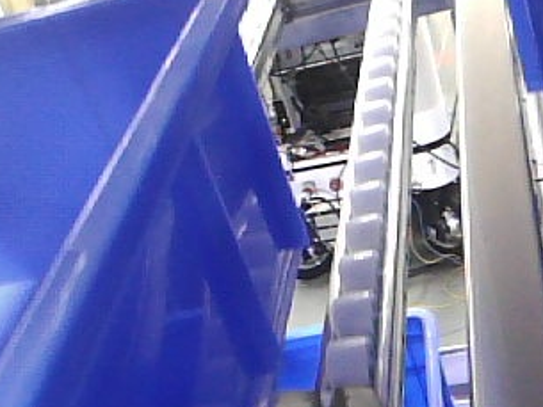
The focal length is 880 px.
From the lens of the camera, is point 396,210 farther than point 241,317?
Yes

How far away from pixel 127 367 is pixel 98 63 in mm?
252

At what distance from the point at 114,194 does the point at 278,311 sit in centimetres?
20.2

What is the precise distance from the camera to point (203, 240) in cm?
35.6

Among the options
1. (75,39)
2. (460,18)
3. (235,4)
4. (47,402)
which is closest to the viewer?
(47,402)

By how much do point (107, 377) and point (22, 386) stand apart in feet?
0.162

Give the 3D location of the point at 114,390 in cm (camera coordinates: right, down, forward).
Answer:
(-4.7, 5.7, 27.1)

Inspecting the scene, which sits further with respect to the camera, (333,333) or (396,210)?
(396,210)

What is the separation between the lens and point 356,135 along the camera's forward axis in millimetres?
645

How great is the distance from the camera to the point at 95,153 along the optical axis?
52.3 centimetres

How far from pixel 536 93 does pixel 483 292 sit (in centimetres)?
19.4

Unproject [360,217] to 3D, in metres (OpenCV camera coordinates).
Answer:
(0.056, 0.009, 0.549)

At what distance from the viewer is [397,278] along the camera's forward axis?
1.684 feet

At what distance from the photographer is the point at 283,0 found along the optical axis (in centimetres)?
98.1

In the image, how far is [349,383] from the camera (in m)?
0.435

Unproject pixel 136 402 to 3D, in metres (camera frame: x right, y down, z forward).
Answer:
(-0.043, 0.064, 0.286)

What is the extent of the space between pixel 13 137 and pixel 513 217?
28.8 cm

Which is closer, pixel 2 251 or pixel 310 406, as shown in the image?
pixel 310 406

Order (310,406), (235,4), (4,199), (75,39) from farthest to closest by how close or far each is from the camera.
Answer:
(4,199)
(75,39)
(235,4)
(310,406)

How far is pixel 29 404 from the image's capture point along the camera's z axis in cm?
21.5

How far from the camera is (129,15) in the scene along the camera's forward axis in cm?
47.4

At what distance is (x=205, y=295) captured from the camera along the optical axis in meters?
0.363

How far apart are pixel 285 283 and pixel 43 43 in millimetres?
185
